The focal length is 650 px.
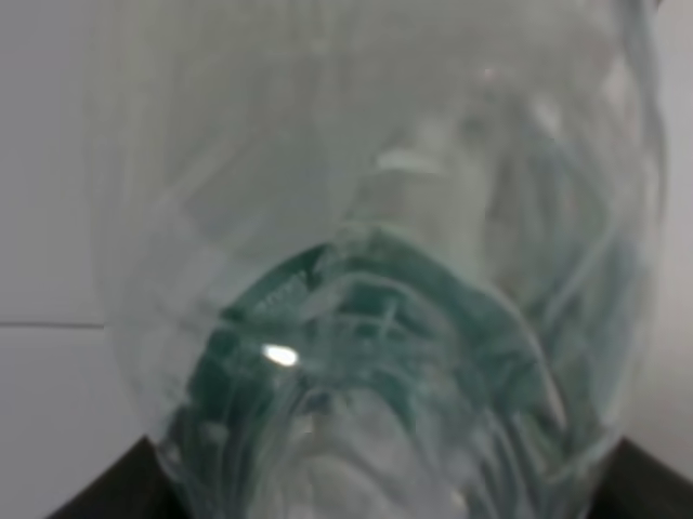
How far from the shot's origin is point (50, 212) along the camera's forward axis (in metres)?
0.260

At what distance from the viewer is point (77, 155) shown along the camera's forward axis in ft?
0.822

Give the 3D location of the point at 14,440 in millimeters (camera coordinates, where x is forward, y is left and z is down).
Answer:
(292, 149, 78)

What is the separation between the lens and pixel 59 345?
286 mm

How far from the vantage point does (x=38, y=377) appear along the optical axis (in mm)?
289

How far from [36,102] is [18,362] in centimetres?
11.6

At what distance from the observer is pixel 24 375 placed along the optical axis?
0.944 ft

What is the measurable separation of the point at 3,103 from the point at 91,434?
14.8cm

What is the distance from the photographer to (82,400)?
294 mm

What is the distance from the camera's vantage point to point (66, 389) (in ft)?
0.956

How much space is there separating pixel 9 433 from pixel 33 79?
0.155 metres

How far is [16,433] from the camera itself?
29.1 cm

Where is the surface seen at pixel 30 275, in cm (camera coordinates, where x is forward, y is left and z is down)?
(27.3, 13.2, 0.5)
